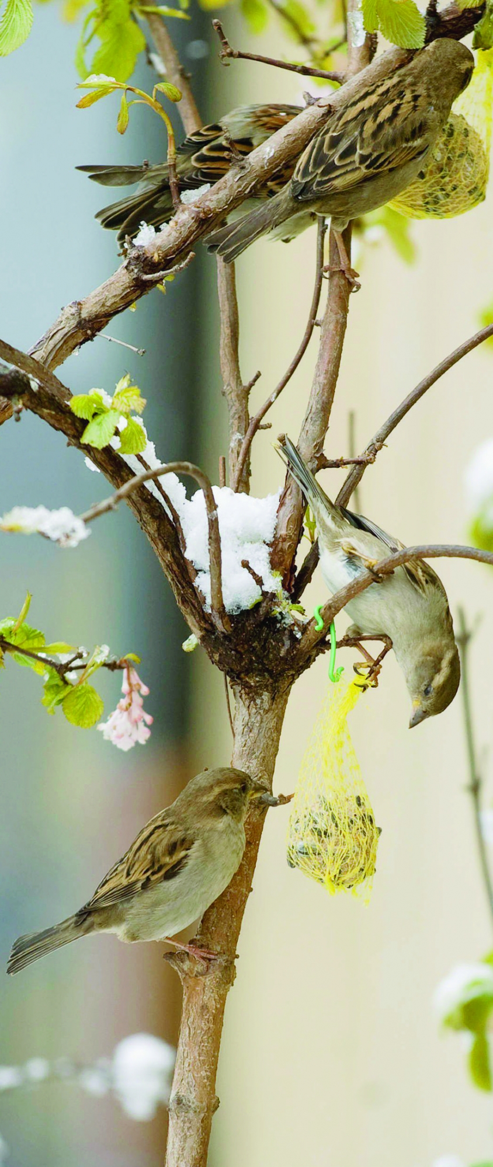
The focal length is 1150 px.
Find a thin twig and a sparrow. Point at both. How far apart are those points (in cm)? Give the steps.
Thin twig: pixel (297, 356), depth: about 58.3 cm
Sparrow: pixel (386, 598), depth: about 53.0 cm
Difference in the image plane: about 12.8 cm
Depth difference = 58.3 - 53.0 = 5.3 cm
Distance = sqrt(difference in the image plane^2 + depth difference^2) = sqrt(12.8^2 + 5.3^2) = 13.9 cm
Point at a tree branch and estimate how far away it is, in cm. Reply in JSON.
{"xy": [196, 219], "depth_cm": 50.8}
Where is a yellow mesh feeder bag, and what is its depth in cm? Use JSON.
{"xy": [334, 803], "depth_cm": 53.3}
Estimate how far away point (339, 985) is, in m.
0.786
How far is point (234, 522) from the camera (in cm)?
54.0
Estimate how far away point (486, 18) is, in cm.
51.4
